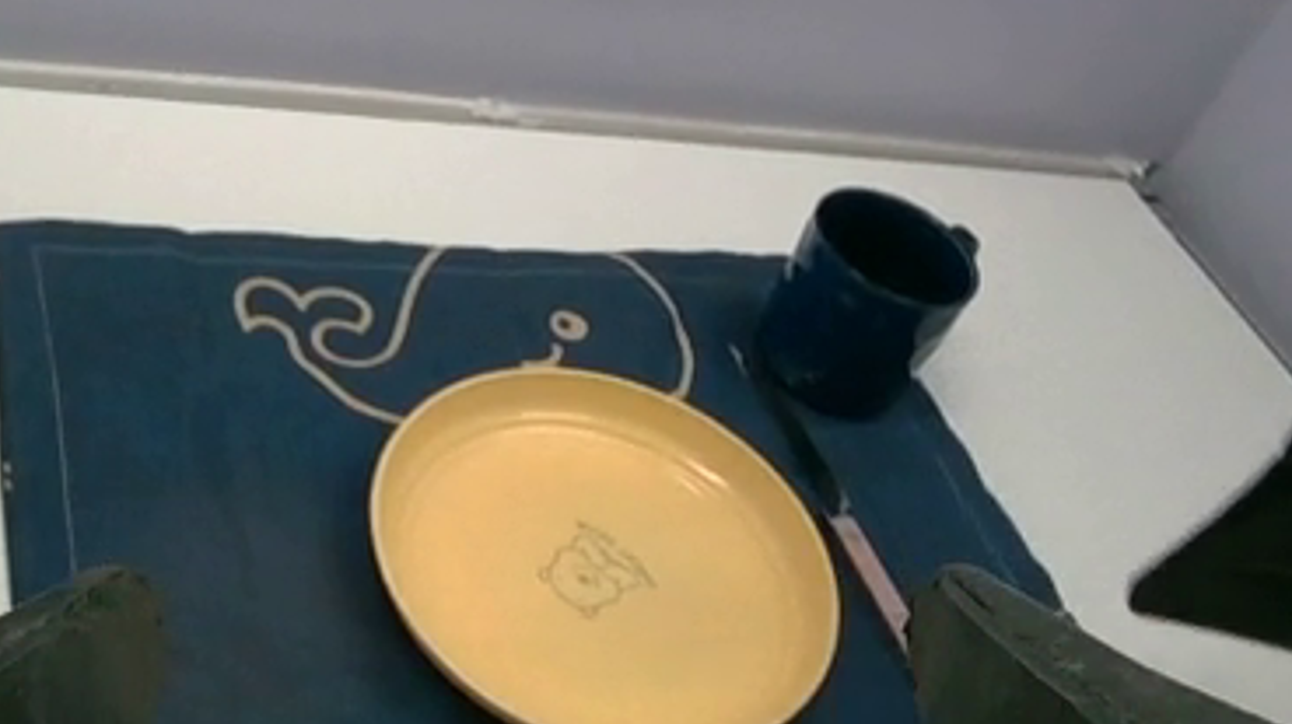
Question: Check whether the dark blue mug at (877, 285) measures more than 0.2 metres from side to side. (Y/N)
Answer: N

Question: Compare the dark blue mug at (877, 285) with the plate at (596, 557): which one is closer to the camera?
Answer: The plate is closer to the camera.

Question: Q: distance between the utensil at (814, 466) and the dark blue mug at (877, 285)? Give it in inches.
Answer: It comes to 4.3 inches.

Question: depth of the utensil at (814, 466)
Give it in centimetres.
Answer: It's roughly 66.3 centimetres from the lens.

